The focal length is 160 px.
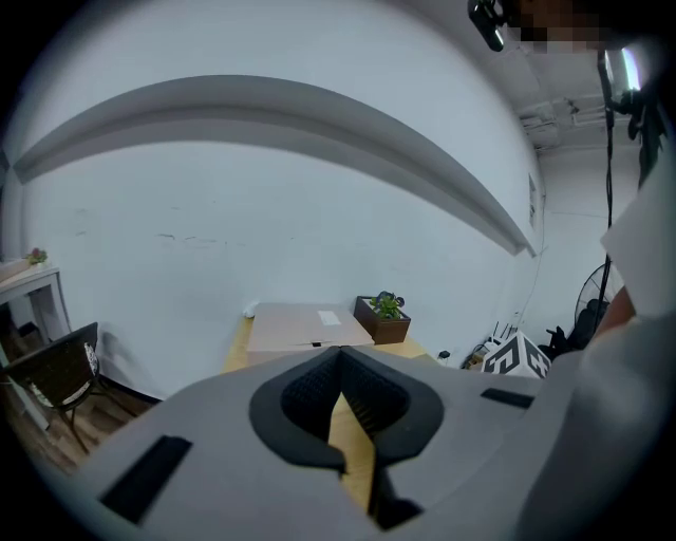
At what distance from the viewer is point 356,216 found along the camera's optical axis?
573 mm

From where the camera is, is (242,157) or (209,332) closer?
(242,157)

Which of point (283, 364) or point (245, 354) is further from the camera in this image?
point (245, 354)

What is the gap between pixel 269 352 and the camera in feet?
1.016

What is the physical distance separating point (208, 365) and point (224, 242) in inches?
20.55

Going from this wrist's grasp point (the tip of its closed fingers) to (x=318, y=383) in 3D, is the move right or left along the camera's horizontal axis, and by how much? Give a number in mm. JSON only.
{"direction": "left", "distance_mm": 20}

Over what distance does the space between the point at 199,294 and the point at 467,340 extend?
1.826m

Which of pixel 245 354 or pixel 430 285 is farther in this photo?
pixel 430 285

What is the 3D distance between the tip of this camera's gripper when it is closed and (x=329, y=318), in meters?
0.400

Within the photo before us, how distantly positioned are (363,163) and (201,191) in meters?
0.578

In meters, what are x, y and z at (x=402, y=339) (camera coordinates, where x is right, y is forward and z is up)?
(0.224, 0.518, -0.245)

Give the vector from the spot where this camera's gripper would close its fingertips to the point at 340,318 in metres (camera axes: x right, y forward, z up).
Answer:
(-0.005, 0.398, -0.103)

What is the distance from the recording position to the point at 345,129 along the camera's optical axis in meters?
0.472

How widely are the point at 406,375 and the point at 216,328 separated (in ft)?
2.197

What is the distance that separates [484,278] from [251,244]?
1.506 metres

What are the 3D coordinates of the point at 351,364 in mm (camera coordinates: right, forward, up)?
(7, 91, -58)

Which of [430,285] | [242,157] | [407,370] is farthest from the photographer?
[430,285]

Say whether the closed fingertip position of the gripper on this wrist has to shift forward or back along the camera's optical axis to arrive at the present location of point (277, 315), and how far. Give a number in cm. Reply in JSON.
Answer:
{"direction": "forward", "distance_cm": 34.8}

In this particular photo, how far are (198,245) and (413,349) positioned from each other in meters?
0.807

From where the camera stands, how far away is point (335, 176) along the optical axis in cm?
51.6

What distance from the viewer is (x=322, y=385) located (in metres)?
0.083

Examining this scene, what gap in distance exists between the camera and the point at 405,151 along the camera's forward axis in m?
0.535

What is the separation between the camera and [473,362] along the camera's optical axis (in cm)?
113.4

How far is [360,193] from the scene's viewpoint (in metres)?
0.558

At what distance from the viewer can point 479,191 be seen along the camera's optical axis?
0.630 meters

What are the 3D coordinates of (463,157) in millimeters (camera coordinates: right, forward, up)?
(517, 485, 474)

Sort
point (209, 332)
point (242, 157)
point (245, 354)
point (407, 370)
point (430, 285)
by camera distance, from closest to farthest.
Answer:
point (407, 370) < point (245, 354) < point (242, 157) < point (209, 332) < point (430, 285)
